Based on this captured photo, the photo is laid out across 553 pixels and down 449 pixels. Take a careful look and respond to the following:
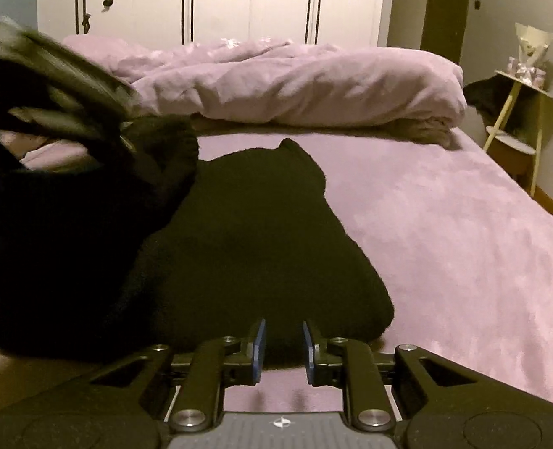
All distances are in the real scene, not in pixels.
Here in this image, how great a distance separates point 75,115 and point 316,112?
47.9cm

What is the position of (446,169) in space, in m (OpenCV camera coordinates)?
(0.279, -0.096, 0.464)

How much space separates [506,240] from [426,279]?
163 mm

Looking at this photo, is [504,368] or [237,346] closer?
[237,346]

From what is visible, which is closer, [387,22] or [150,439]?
[150,439]

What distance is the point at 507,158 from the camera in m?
1.566

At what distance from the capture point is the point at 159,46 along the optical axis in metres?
1.709

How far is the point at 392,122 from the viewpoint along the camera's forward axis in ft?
1.868

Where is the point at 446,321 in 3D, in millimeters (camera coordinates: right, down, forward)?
(139, 78, 222)

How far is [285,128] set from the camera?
0.573 m

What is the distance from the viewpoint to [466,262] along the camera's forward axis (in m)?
0.283

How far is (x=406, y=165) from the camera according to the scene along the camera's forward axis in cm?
45.6

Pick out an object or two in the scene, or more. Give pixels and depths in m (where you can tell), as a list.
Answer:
- purple bed sheet (466,241): 0.312 m
- small side table (525,107): 1.519 m
- black knit garment (244,241)
- rumpled purple duvet (299,81): 0.504 m

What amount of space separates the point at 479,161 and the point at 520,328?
0.424 metres

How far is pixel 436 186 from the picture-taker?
412 mm

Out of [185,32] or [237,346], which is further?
[185,32]

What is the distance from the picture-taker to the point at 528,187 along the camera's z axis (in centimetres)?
156.7

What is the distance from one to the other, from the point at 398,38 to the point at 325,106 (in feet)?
10.880
